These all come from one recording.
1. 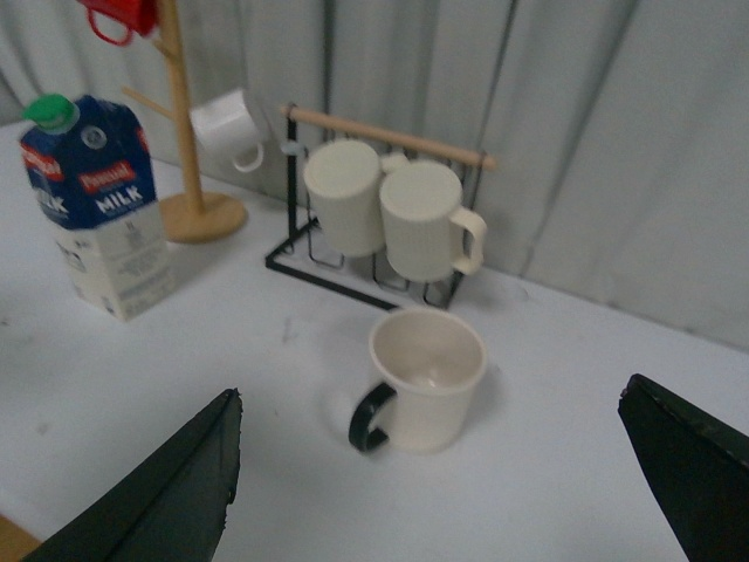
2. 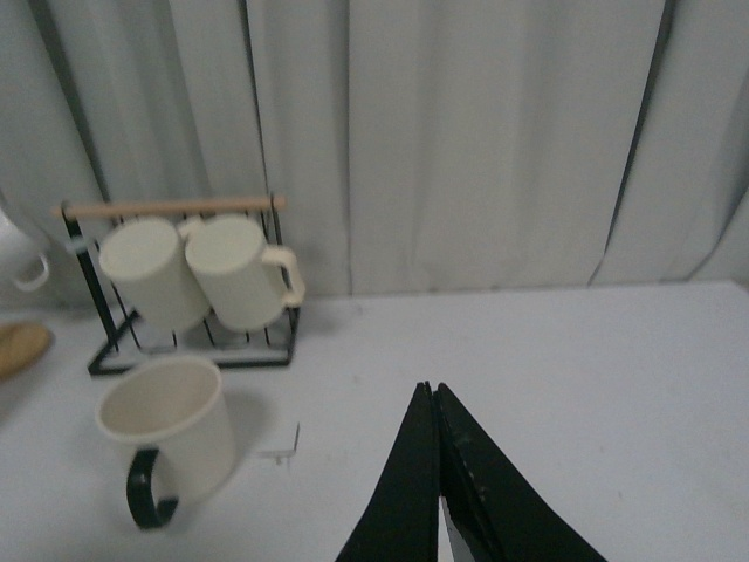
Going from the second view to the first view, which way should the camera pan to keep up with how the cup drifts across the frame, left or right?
right
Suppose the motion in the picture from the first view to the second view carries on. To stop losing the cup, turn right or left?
left
